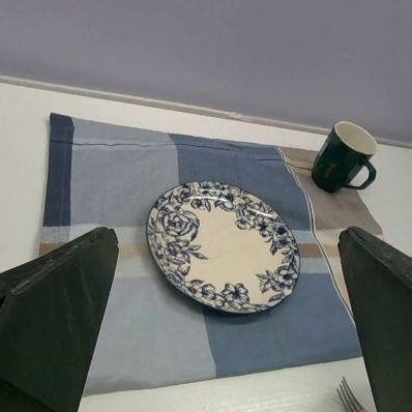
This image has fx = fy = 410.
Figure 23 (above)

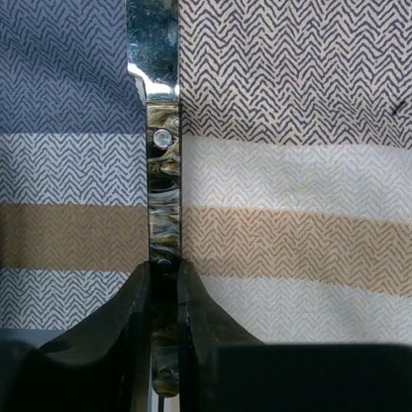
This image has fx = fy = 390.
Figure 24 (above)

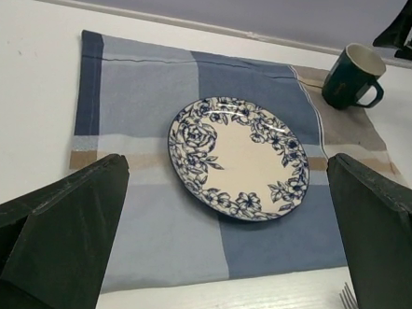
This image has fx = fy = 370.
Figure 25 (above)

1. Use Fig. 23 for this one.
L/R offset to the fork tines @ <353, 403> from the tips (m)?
0.131 to the right
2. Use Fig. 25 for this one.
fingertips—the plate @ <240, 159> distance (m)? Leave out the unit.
0.389
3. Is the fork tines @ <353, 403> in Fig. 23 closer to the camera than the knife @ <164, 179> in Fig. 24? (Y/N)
N.
